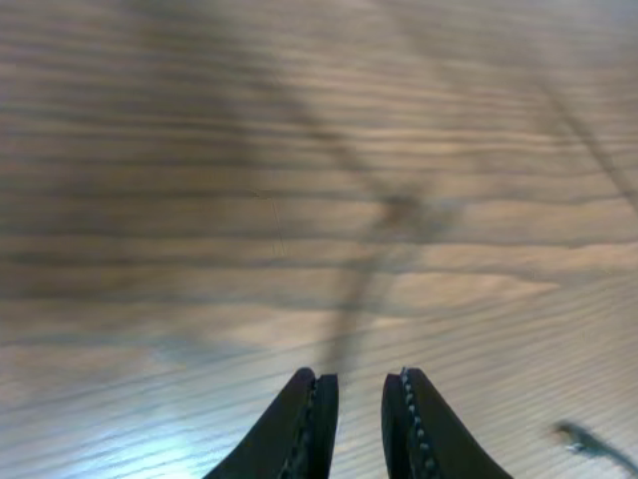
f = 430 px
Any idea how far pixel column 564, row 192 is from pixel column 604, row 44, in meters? 0.117 meters or so.
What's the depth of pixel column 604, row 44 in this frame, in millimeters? 272 millimeters, roughly.
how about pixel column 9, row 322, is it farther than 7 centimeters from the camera yes
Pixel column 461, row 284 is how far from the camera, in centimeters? Approximately 20.9 centimeters.
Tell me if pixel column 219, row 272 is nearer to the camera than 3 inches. no
